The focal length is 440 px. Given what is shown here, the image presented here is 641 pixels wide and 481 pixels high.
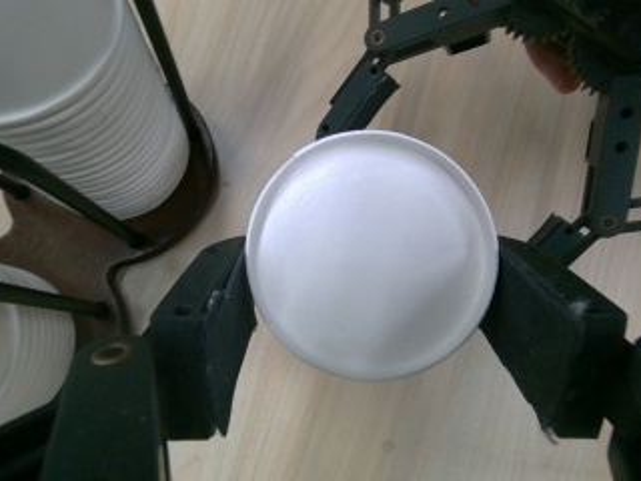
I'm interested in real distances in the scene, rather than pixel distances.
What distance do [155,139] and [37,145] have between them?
50mm

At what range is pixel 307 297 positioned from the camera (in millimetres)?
90

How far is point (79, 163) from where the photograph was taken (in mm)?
159

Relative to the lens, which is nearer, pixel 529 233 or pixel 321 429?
pixel 321 429

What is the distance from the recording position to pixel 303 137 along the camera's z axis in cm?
25.2

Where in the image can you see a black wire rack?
[193,171]

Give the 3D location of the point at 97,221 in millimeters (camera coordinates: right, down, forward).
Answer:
(-88, -7, 171)

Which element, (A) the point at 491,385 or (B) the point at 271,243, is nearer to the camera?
(B) the point at 271,243

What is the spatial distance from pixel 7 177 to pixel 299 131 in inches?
5.85

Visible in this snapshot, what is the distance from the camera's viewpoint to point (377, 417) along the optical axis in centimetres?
21.9

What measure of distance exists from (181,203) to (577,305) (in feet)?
0.643

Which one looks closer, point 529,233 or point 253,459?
point 253,459

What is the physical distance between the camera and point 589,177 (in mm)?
144

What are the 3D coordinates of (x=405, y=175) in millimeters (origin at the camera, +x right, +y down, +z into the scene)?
(18, -14, 90)

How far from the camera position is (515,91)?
27.3 centimetres

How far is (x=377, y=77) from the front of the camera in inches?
6.12

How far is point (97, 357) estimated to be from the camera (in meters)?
0.065

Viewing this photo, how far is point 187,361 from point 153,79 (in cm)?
13.6
